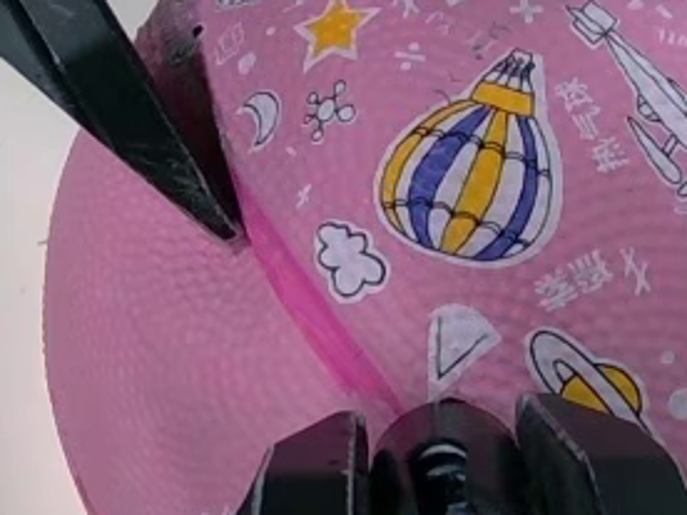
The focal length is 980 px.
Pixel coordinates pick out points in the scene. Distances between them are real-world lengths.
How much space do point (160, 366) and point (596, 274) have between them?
58 millimetres

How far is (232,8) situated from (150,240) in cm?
3.4

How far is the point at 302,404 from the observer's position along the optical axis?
0.375ft

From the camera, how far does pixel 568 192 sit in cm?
11.1

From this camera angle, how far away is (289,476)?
8.2 cm

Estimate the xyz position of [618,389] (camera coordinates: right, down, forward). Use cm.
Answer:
(3.1, 1.5, 10.7)

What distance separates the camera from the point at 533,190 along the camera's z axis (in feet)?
0.363

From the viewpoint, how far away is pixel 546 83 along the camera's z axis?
11.6 cm

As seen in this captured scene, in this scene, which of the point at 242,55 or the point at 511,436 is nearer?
the point at 511,436

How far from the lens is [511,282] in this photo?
0.358 feet

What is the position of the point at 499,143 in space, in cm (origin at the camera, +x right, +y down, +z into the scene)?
(1.7, -1.3, 11.2)

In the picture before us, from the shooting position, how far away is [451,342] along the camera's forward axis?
0.355 ft

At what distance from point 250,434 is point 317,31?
0.168 ft

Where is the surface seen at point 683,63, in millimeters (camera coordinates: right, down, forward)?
(41, -23, 120)

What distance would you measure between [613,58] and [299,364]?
5.2 cm

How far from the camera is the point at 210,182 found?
11.9cm

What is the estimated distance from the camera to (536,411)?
93 millimetres

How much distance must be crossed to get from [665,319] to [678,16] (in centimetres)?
4.0
